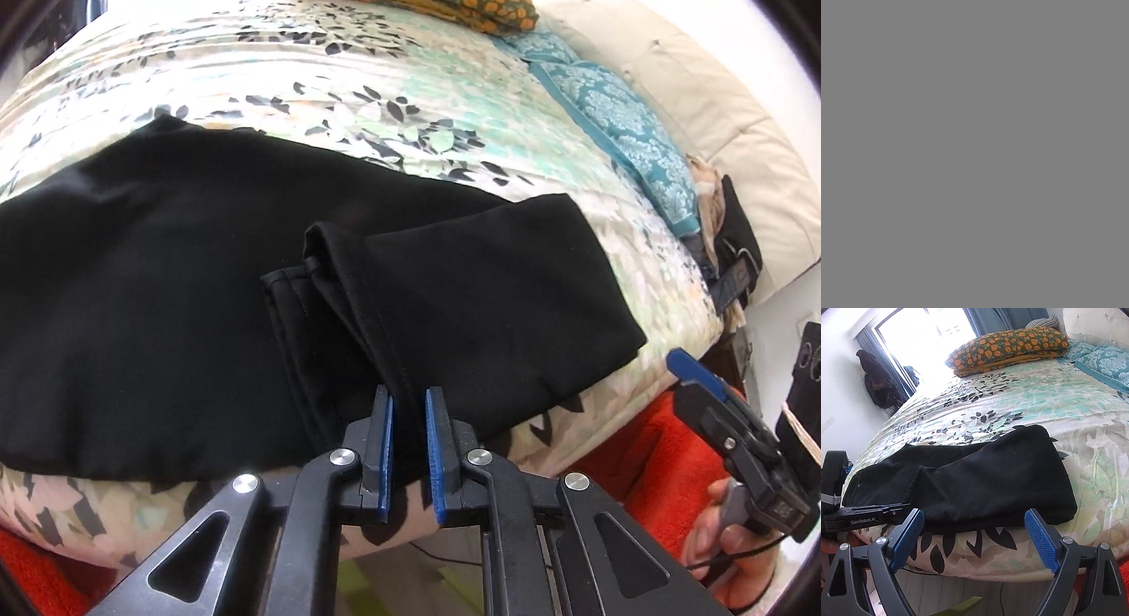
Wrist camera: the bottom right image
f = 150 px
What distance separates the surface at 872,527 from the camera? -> 26.7 centimeters
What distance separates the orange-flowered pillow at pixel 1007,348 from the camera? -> 77.5 centimeters
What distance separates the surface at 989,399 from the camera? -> 54.9 centimeters
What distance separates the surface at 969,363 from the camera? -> 89.8 centimeters
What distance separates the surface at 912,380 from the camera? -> 271.5 centimeters
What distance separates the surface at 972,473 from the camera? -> 22.9 centimeters
